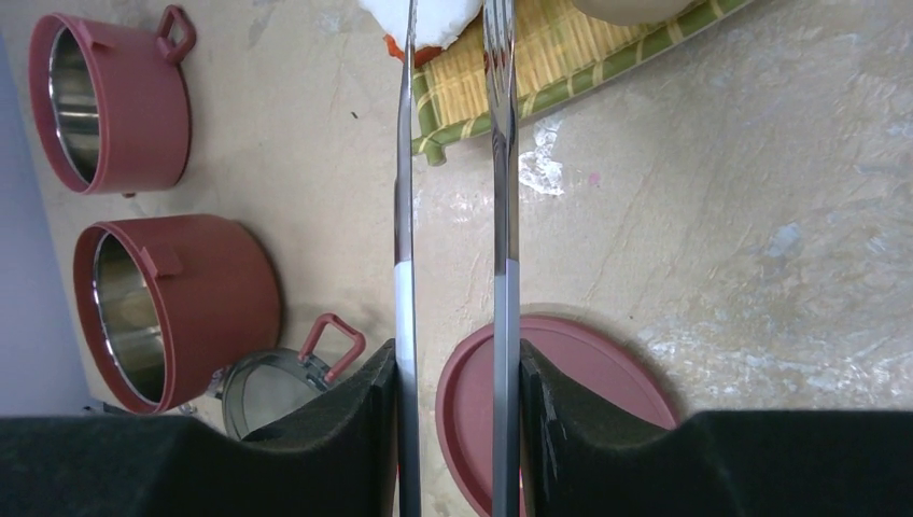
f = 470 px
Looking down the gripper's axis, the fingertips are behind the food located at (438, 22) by 0.14 meters.
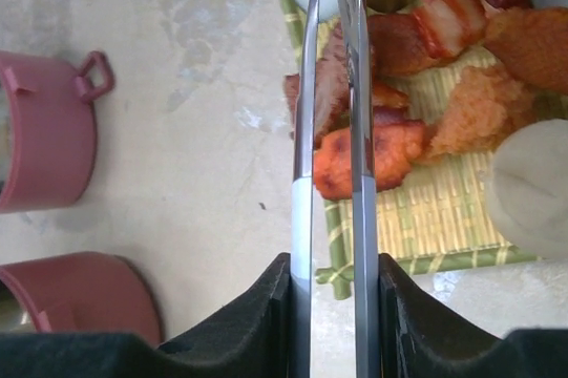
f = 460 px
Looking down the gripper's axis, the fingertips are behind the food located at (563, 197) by 0.03 meters.
